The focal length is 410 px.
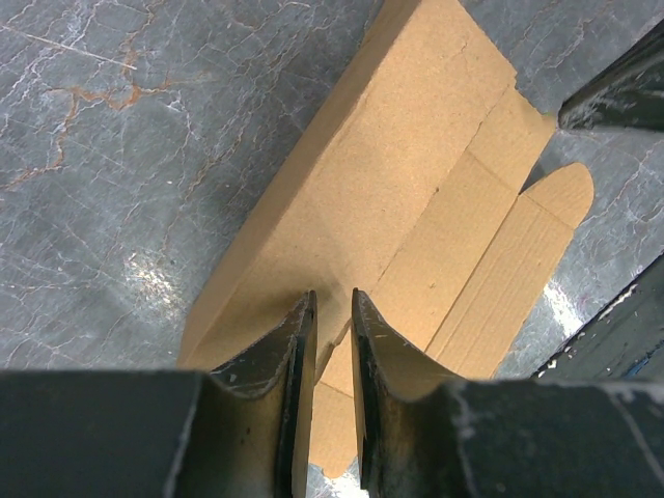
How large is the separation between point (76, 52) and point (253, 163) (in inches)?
3.80

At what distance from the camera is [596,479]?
29mm

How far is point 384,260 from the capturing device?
0.158m

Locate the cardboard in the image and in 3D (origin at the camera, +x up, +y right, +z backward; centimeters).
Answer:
[416, 176], at (2.8, 3.0, -15.6)

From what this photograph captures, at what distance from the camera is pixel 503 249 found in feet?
0.886

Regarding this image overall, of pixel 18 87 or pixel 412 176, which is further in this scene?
pixel 18 87

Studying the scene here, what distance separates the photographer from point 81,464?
0.030m

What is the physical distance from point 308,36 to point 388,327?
7.10 inches

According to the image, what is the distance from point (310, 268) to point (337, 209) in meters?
0.024

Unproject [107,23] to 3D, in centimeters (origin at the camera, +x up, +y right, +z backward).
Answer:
(10.9, -11.1, -19.4)

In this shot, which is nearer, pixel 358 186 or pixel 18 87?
pixel 358 186

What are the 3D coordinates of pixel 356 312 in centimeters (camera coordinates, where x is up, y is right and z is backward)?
(-2.0, 0.6, -12.7)

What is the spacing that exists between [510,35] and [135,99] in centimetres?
22.7

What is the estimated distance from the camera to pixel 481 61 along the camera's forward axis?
15.7 cm

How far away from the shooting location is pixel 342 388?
0.244 m

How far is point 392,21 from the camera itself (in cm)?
15.8

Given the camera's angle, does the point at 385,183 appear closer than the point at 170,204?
Yes

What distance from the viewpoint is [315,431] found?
23.8 cm
